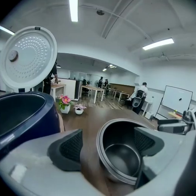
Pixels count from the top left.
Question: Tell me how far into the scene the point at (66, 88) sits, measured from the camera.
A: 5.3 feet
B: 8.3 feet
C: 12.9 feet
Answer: B

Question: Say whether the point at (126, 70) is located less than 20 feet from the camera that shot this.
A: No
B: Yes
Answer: B

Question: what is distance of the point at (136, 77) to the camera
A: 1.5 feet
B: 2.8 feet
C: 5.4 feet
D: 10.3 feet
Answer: D

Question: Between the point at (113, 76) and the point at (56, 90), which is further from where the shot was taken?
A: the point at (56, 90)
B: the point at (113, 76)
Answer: B

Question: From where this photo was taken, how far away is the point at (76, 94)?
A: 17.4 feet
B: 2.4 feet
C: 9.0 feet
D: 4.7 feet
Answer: C

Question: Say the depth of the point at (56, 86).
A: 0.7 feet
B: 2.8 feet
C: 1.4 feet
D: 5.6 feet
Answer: D

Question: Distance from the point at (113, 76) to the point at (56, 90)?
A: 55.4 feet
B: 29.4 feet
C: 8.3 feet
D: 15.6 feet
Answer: D

